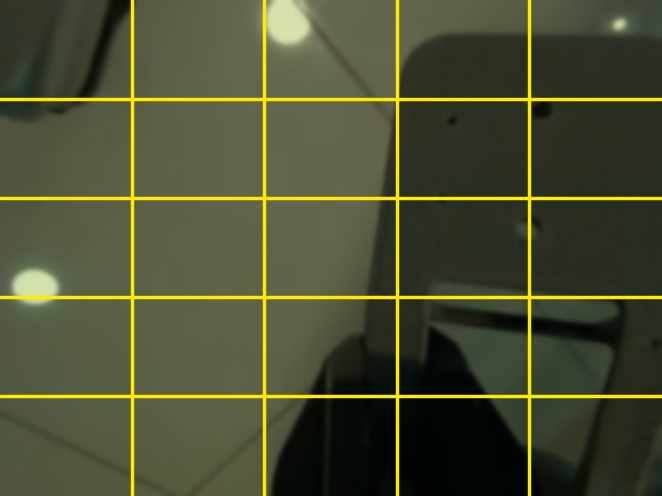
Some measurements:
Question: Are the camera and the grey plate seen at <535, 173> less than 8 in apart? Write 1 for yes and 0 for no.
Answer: 1

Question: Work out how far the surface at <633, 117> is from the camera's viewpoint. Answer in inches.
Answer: About 3.5 in.

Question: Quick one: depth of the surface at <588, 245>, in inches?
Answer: About 3.4 in.

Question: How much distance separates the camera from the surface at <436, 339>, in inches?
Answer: About 3.8 in.

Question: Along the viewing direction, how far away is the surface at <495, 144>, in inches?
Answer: About 3.7 in.

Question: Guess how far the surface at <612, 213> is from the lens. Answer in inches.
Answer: About 3.4 in.

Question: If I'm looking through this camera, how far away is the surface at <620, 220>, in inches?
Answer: About 3.4 in.

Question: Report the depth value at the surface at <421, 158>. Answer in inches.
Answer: About 3.8 in.

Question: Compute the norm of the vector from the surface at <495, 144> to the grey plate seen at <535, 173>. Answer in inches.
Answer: About 0.3 in.

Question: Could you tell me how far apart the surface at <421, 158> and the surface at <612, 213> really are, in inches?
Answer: About 1.2 in.

